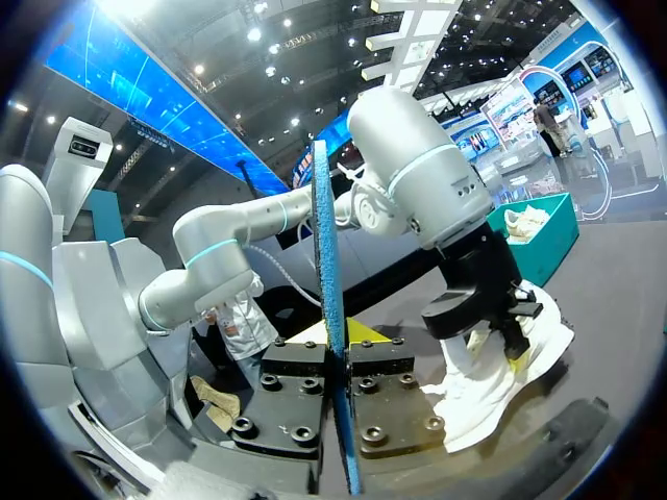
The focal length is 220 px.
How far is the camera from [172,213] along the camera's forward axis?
17.589ft

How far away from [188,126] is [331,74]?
13.378 feet

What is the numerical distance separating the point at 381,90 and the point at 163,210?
7550mm

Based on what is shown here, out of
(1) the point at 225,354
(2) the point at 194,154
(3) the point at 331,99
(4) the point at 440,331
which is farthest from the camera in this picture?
(3) the point at 331,99

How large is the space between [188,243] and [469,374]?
48.2 cm

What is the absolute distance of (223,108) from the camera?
14.716ft

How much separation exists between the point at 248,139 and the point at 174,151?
7.728ft

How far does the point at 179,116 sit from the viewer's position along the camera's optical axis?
149.41 inches

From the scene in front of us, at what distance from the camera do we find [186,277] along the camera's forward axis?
0.34 m

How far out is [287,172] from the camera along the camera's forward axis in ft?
21.45

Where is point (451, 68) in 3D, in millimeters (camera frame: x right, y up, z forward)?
(3857, 5835, 5053)

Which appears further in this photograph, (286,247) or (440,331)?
(286,247)

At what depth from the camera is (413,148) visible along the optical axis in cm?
19.0

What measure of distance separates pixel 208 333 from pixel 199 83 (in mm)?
5335

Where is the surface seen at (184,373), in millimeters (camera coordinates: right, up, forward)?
(-401, -350, 393)

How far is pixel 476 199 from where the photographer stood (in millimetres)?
171

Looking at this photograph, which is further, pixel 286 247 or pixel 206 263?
pixel 286 247

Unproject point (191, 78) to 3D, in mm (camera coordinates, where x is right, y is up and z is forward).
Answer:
(-3409, 3737, 3207)

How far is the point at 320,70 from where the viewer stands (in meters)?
4.54

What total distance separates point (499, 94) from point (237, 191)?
8756 mm

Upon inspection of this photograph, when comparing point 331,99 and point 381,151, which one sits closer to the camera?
point 381,151

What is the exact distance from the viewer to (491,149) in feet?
17.56

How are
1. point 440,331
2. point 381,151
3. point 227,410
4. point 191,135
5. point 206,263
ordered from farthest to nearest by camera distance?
point 191,135 → point 227,410 → point 206,263 → point 381,151 → point 440,331
